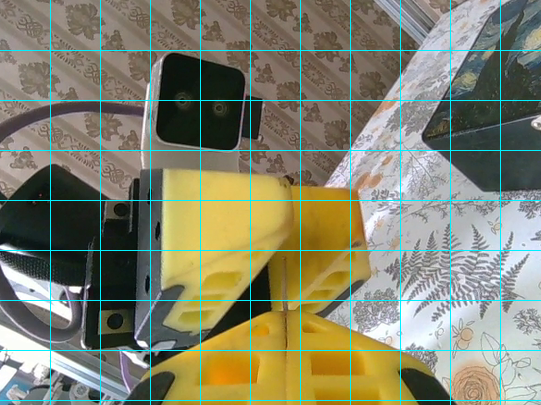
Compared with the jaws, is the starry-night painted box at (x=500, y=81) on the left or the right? right
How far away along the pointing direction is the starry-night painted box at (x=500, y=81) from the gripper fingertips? 9.0 inches
